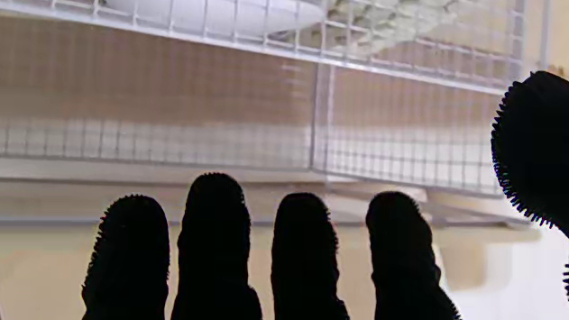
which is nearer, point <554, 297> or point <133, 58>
point <133, 58>
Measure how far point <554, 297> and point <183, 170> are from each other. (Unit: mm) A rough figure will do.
roughly 535 mm
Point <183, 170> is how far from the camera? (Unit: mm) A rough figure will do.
roughly 448 mm
